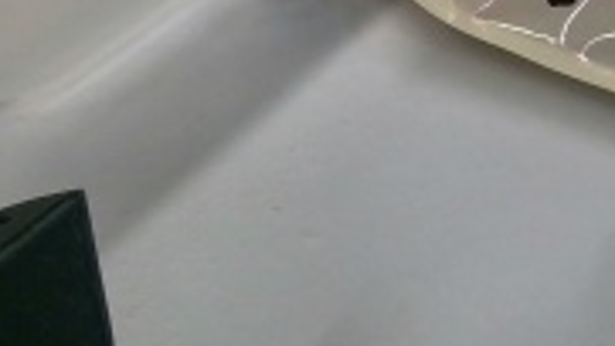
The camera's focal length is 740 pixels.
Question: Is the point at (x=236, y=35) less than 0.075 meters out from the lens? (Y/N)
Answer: N

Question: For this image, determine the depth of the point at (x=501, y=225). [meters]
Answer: Approximately 0.141 meters.

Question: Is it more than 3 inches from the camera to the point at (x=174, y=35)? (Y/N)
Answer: Y

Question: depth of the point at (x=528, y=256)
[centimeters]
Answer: 13.7 centimeters.

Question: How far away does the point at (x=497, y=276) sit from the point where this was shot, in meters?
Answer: About 0.136 meters from the camera.

